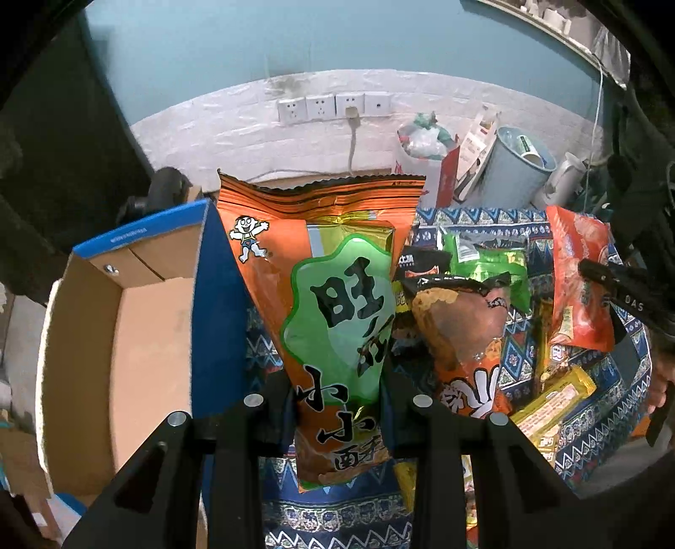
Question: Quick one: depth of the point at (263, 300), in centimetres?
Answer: ~8.0 cm.

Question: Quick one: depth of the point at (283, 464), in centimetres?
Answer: ~18.8 cm.

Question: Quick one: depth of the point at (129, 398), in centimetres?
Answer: ~22.0 cm.

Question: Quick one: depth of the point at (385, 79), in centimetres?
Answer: ~56.2 cm.

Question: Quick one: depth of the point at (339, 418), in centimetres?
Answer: ~8.3 cm.

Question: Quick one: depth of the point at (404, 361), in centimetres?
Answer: ~23.8 cm.

